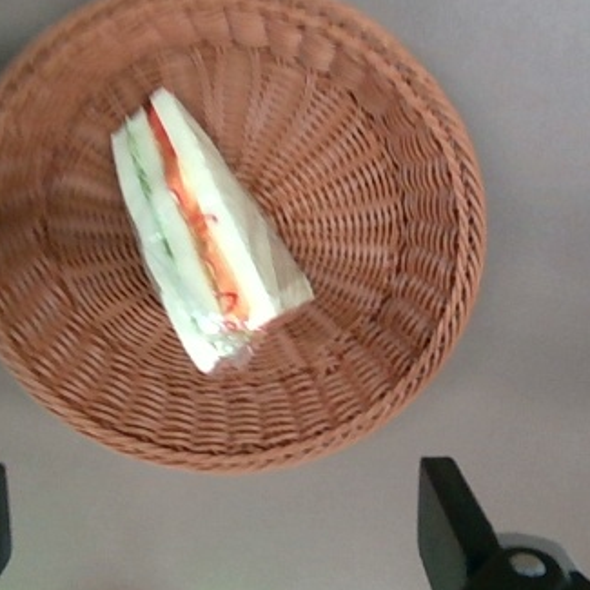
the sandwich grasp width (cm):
6.2
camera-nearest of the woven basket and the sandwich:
sandwich
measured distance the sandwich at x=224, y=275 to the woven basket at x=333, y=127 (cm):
12.2
